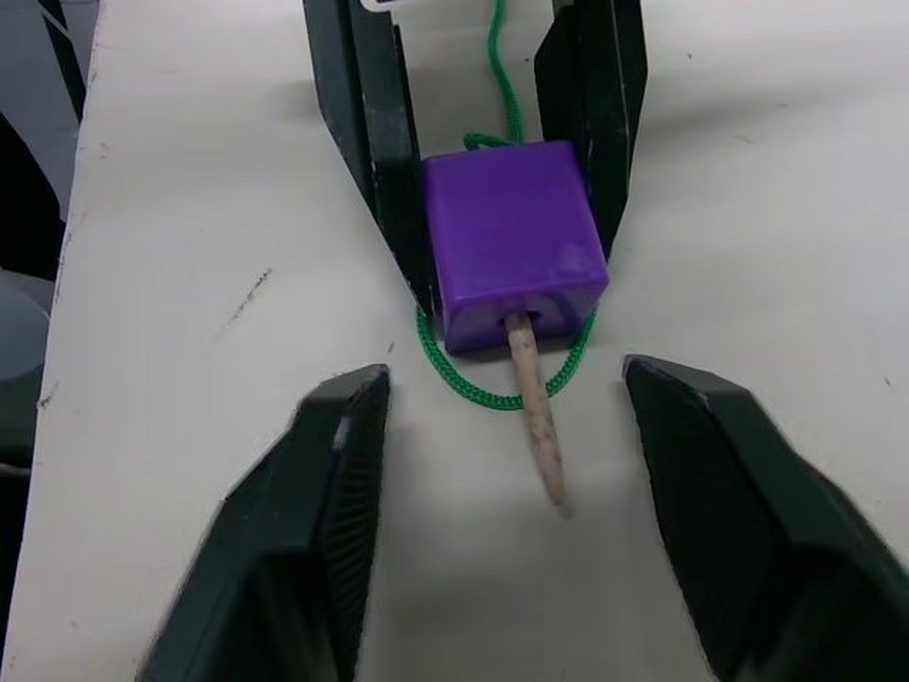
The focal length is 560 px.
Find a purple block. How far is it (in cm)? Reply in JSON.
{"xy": [513, 230], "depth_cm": 9.5}
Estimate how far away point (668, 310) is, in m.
0.113
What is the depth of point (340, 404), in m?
0.080
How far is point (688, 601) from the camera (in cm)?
8.5
